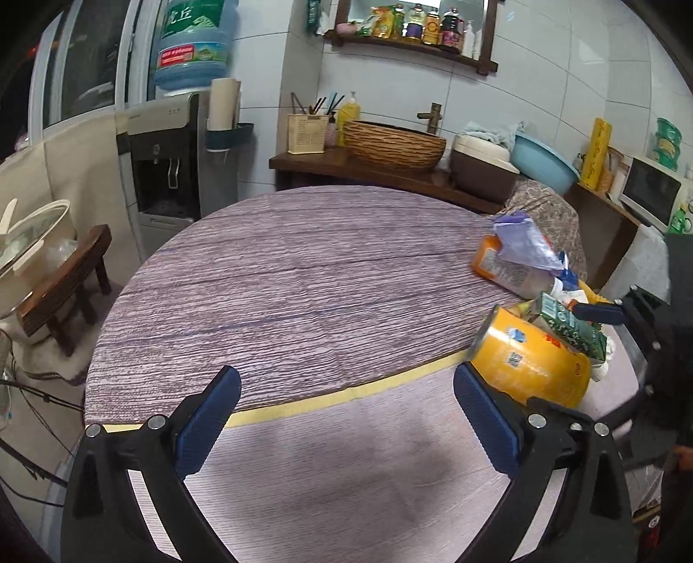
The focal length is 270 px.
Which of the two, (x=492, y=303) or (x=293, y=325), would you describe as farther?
(x=492, y=303)

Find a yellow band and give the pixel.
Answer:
(347,394)

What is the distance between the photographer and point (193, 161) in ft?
2.09

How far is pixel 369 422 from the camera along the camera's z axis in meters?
0.18

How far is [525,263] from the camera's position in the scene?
28.0cm

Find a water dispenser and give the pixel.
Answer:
[173,143]

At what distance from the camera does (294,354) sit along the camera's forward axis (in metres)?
0.22

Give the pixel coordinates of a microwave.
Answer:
[650, 190]

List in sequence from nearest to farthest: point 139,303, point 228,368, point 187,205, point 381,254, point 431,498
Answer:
1. point 228,368
2. point 431,498
3. point 139,303
4. point 381,254
5. point 187,205

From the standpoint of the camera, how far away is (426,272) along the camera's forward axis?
346mm

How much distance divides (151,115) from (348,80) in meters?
0.84

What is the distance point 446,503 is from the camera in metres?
0.13

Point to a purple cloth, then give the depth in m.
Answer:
(302, 269), 0.313 m

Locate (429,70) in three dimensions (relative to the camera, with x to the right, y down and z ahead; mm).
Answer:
(363, -976, 832)

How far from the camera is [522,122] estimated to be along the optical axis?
2.266 feet

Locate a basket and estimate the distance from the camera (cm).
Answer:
(391,138), 72.1 cm

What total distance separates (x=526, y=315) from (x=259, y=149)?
37.21 inches

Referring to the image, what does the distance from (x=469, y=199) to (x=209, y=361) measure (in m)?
0.82

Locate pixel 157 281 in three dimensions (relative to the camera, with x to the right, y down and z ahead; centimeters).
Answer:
(-22.6, -1.2, 26.0)

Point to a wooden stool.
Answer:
(64, 286)

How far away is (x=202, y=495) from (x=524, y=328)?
10.66 inches

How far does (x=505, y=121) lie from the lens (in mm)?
886
